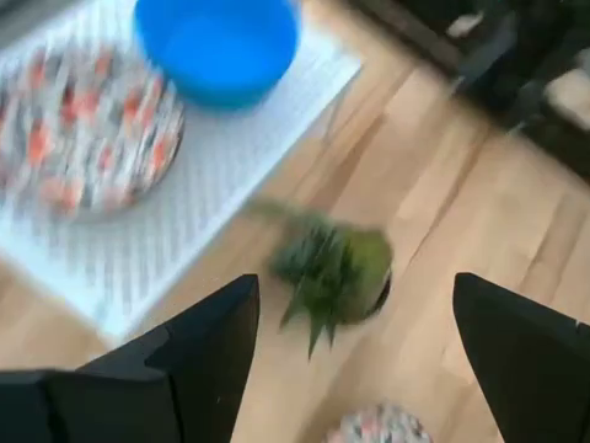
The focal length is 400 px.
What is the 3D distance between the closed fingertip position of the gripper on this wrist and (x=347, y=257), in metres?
0.26

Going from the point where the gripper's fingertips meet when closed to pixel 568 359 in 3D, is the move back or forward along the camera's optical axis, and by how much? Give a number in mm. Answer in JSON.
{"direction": "back", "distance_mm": 47}

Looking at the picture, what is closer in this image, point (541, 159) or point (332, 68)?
point (332, 68)

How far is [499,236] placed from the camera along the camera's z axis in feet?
1.66

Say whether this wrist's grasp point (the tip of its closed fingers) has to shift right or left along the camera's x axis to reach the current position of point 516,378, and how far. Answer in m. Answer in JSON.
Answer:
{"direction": "right", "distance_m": 0.026}

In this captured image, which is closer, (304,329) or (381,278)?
(381,278)

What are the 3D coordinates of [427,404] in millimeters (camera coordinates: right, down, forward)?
(146, 201, 425)

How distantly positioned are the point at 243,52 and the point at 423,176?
28.8 cm

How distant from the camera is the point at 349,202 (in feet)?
1.60

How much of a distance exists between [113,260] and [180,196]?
0.07 meters

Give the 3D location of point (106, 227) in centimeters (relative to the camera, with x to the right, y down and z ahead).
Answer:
(-13.7, 0.4, 30.0)

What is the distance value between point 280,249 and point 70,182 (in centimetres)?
22.5

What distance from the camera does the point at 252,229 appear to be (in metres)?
0.46

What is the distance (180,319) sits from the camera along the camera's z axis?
7.9 centimetres

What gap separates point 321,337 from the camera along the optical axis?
1.414ft

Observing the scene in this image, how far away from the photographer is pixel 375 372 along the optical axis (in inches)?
16.85

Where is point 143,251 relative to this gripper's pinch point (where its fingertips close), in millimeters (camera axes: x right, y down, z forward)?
(-128, 2, 190)

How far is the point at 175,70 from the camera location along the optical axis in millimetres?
302

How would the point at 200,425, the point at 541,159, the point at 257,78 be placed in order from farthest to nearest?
the point at 541,159
the point at 257,78
the point at 200,425

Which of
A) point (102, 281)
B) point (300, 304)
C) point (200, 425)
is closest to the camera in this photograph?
point (200, 425)

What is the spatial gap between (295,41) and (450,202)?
302 mm

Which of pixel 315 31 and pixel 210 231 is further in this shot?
pixel 315 31

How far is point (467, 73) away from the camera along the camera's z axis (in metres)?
0.56

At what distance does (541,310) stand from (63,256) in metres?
0.30

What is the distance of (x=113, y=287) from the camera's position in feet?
0.94

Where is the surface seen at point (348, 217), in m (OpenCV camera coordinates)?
(0.066, -0.005, 0.482)

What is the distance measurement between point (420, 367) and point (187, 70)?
0.38 metres
